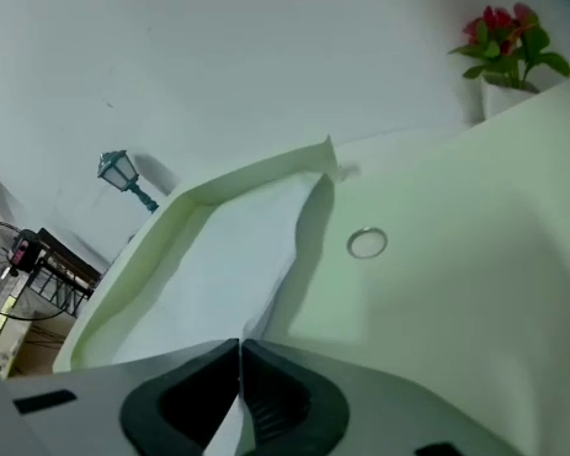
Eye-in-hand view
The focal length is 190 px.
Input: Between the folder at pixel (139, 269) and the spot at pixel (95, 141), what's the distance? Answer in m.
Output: around 0.389 m
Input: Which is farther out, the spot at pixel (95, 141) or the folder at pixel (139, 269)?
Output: the spot at pixel (95, 141)
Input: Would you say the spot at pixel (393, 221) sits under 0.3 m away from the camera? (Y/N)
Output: Y
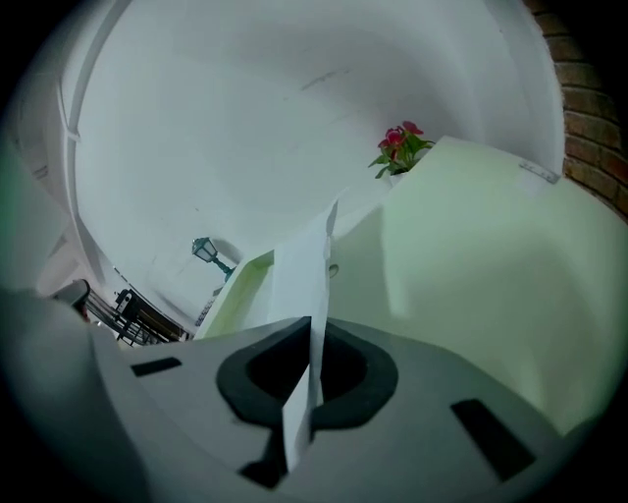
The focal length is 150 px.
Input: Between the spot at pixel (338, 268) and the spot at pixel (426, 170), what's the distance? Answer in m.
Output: around 0.209 m
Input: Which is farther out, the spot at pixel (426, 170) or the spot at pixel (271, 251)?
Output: the spot at pixel (271, 251)
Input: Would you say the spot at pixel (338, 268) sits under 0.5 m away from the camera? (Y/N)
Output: Y
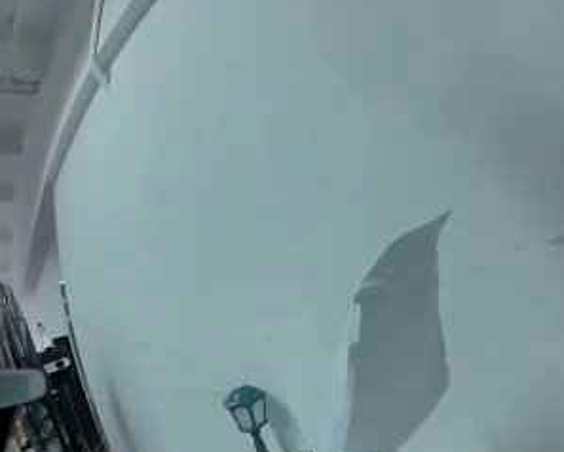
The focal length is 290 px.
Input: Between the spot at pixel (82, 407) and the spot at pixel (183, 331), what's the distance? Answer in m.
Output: around 2.783 m
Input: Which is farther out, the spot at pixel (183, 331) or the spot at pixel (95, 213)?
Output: the spot at pixel (95, 213)
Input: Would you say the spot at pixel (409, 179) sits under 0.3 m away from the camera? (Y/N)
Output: N
